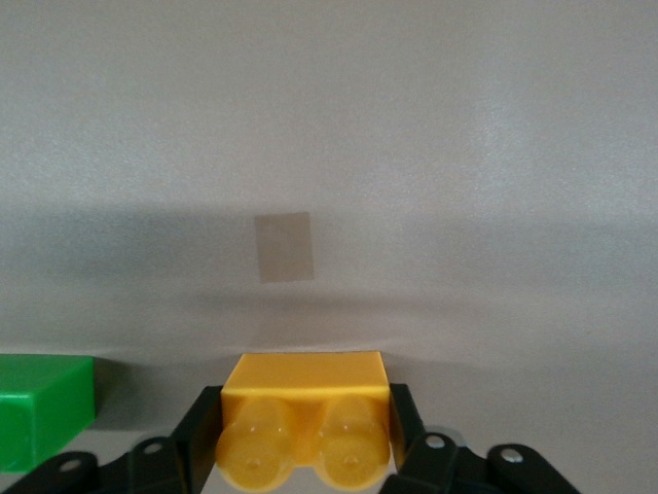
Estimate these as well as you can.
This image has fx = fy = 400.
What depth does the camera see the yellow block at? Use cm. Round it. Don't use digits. Fourteen centimetres
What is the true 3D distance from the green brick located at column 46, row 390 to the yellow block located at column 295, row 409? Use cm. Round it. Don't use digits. Ten centimetres
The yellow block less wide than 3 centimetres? No
